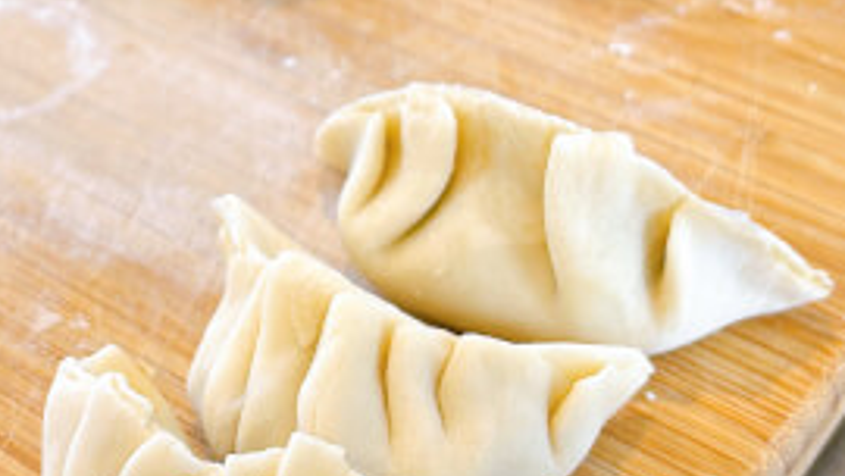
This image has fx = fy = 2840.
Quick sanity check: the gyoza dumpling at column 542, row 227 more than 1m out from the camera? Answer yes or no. No
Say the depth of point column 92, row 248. Roughly 0.577m.
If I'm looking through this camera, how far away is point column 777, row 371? About 0.544m.
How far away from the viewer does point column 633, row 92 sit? Looks like 0.612m.
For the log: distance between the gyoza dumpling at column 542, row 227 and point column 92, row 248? It's about 0.093m.
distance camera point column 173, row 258 It's 0.575m away.
